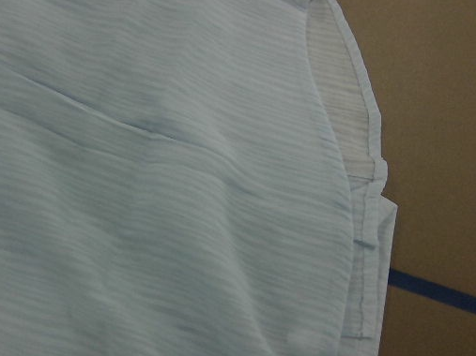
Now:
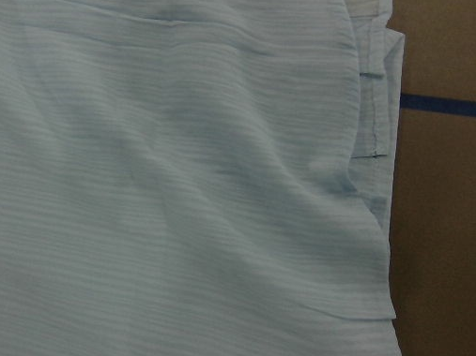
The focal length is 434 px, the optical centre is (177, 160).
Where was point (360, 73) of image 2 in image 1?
[354, 240]
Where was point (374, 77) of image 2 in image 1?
[366, 246]
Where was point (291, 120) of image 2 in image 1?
[273, 278]
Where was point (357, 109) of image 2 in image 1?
[346, 279]
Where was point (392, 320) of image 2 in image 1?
out of view
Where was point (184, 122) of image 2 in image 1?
[149, 256]
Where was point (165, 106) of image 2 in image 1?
[130, 232]
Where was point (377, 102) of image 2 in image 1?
[367, 275]
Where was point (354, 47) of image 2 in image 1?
[349, 209]
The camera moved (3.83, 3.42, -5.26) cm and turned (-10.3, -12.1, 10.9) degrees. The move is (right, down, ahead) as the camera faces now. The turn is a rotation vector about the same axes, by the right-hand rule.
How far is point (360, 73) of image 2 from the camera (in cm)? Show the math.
Match in image 1: (354, 240)
Lens distortion: small
Without the rotation = (354, 240) rotated by (10.3, 12.1, -10.9) degrees = (476, 118)
Shift in x = 476 − 360 = 116 px
Pixels from centre = 476 − 177 = 299 px
Depth = (focal length × move right − pixels from centre × move ahead) ÷ shift = (434 × 3.83 − 299 × (-5.26)) ÷ 116 = (1662.22 − (-1572.74)) ÷ 116 = 3234.96 ÷ 116 = 27.9 cm
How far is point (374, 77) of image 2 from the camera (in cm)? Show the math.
Match in image 1: (366, 246)
Lens distortion: small
Without the rotation = (366, 246) rotated by (10.3, 12.1, -10.9) degrees = (492, 122)
Shift in x = 492 − 374 = 118 px
Pixels from centre = 492 − 177 = 315 px
Depth = (focal length × move right − pixels from centre × move ahead) ÷ shift = (434 × 3.83 − 315 × (-5.26)) ÷ 118 = (1662.22 − (-1656.9)) ÷ 118 = 3319.12 ÷ 118 = 28.1 cm
